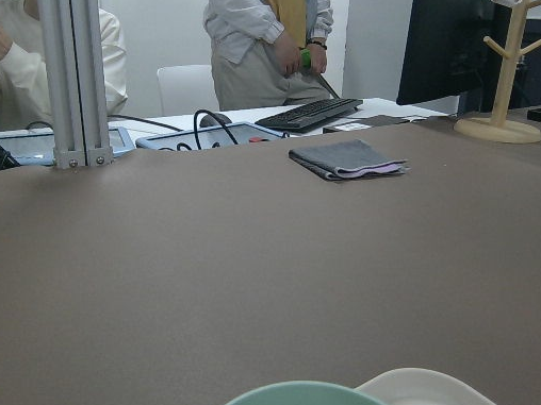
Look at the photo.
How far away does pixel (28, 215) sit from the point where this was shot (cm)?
49.3 cm

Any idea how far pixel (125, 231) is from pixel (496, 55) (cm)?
96.4 cm

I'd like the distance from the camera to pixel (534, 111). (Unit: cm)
101.7 cm

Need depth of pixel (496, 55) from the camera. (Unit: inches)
43.0 in

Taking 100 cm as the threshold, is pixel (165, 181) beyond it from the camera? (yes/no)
no

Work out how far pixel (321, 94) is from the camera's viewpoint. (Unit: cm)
184.5 cm

